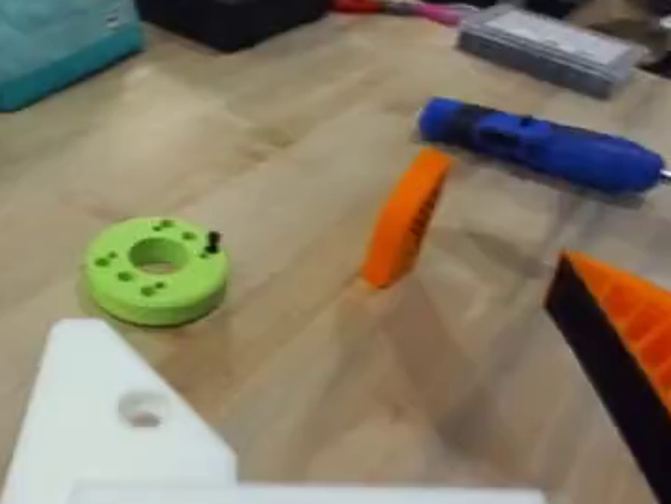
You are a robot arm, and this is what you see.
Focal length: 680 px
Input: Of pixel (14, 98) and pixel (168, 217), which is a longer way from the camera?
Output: pixel (14, 98)
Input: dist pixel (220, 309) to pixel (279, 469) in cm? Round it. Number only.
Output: 12
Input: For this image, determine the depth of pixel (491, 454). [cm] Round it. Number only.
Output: 37
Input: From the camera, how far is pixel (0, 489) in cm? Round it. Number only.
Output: 29
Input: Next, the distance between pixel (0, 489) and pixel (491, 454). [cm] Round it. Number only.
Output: 24
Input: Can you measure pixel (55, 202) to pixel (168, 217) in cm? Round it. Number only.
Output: 8
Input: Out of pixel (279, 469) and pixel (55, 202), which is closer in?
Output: pixel (279, 469)
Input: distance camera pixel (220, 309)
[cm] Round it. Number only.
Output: 42
